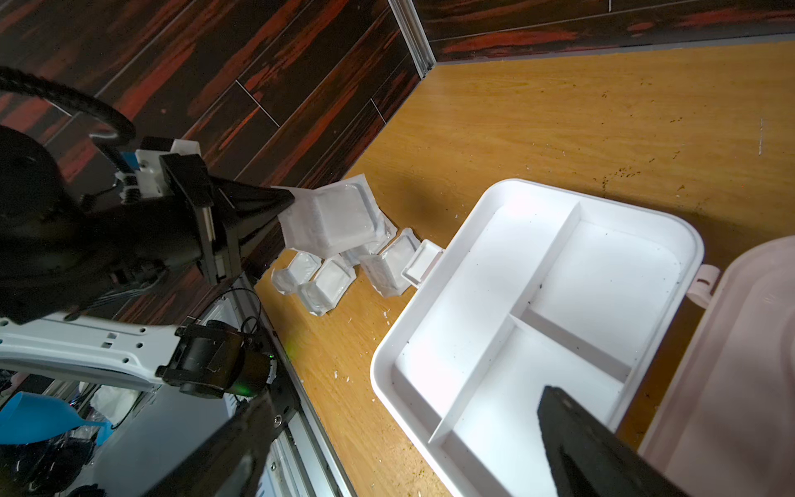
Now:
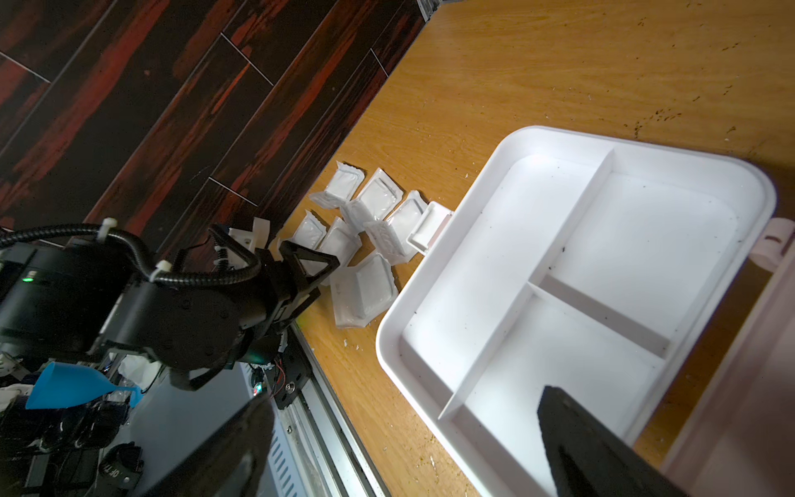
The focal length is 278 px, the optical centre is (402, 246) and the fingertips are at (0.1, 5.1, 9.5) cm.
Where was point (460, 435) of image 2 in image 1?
[448, 460]
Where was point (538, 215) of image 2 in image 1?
[518, 255]
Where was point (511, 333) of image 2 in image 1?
[495, 361]
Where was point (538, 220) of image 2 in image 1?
[518, 259]
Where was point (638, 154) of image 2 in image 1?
[599, 207]
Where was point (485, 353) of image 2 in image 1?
[472, 381]
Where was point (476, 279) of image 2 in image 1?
[464, 311]
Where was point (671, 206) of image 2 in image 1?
[628, 251]
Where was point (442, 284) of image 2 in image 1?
[433, 316]
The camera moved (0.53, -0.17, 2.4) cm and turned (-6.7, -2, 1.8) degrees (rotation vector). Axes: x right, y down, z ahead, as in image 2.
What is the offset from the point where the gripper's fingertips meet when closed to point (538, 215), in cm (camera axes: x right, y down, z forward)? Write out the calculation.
Match in image 1: (518, 255)
Lens distortion: small
Corrected for the turn = (518, 255) rotated by (6.7, 2, -1.8) degrees = (530, 218)
Shift in x = 530 - 538 = -8 px, too small to triangulate
Estimated depth ≈ 21.2 cm
Right of the camera ≈ 10.4 cm
Down from the camera ≈ -2.2 cm
From the fingertips = (right, down, depth) - fingertips = (10.4, -2.2, 21.2) - (0.1, 5.1, 9.5) = (10.3, -7.3, 11.7) cm
Is that point where the fingertips would close? no
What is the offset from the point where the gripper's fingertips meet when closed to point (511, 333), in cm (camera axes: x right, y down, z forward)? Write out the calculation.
Match in image 1: (495, 361)
Lens distortion: small, but non-square pixels can throw off triangulation
Estimated depth ≈ 19.2 cm
Right of the camera ≈ 7.5 cm
Down from the camera ≈ 5.6 cm
From the fingertips = (right, down, depth) - fingertips = (7.5, 5.6, 19.2) - (0.1, 5.1, 9.5) = (7.4, 0.5, 9.7) cm
Is that point where the fingertips would close? no
